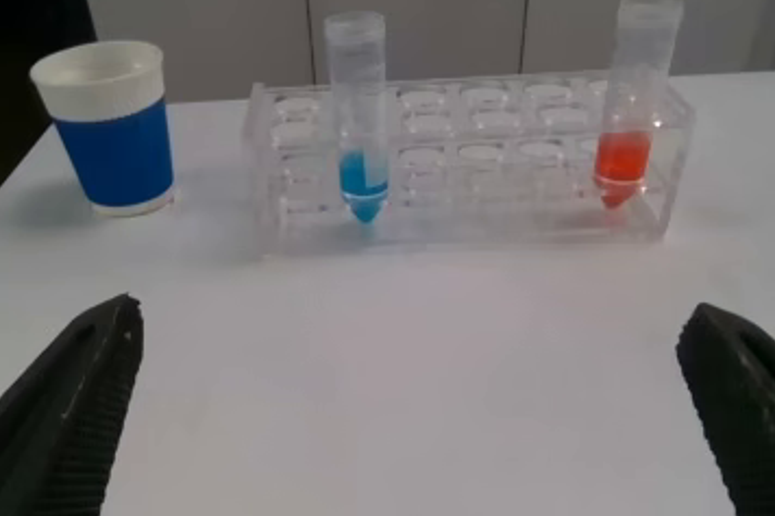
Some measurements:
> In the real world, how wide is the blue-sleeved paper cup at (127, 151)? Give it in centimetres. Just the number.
6.3
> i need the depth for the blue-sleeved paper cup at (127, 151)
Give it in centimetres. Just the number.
43.1
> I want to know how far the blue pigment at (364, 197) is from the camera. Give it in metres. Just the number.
0.397
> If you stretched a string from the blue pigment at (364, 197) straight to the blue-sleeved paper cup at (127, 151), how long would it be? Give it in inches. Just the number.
6.0
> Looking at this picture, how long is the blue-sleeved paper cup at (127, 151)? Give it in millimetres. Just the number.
106
